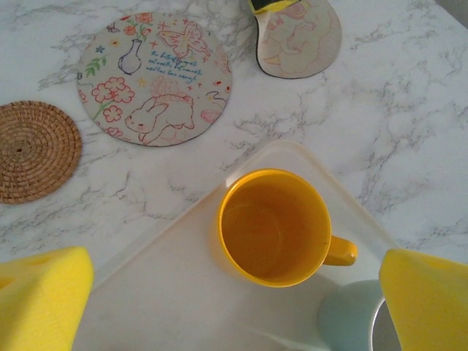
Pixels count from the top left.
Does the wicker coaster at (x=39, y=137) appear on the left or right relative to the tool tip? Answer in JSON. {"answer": "left"}
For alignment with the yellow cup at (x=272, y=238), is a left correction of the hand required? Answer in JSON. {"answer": false}
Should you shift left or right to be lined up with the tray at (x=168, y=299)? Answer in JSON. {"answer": "left"}
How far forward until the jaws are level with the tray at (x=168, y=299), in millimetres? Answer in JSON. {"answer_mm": 99}
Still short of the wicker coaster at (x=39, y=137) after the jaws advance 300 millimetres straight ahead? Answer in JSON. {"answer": false}
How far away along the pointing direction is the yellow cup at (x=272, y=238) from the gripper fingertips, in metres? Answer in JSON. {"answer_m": 0.146}
